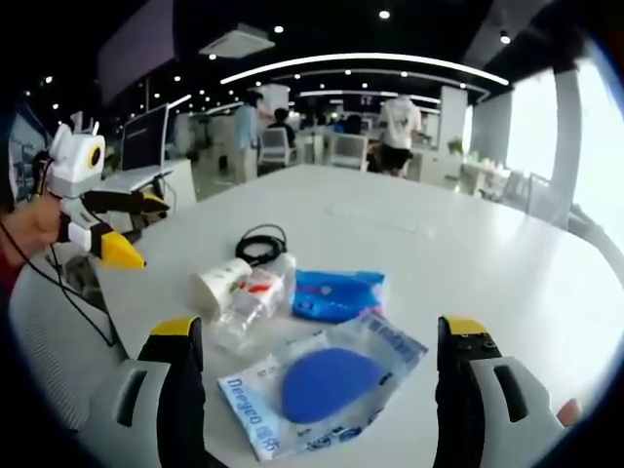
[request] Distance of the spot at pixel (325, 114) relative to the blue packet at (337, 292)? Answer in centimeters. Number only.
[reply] 363
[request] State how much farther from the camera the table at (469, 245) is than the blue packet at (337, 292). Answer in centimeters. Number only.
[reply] 15
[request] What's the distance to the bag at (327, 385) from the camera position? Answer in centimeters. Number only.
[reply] 17
